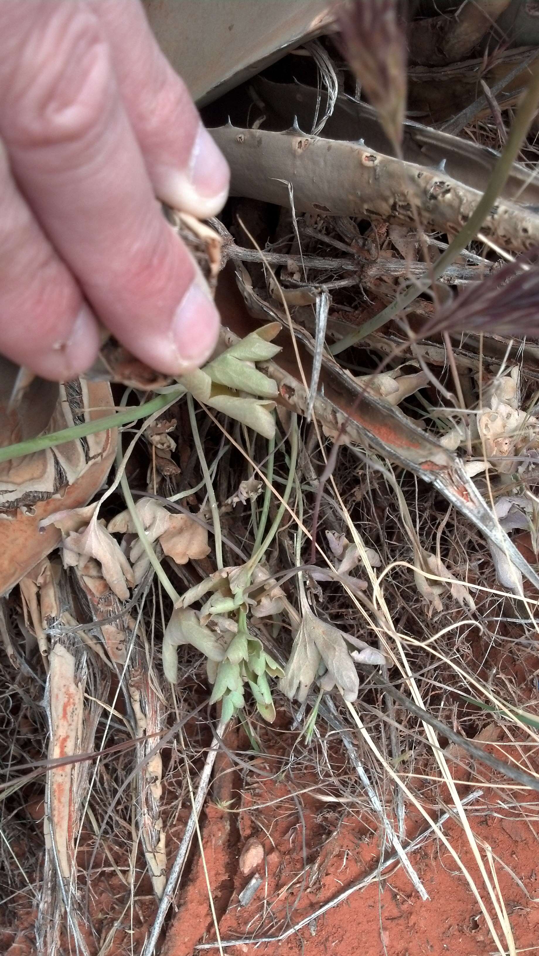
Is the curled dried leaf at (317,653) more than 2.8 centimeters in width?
no
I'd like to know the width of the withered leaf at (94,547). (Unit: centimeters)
1.4 centimeters
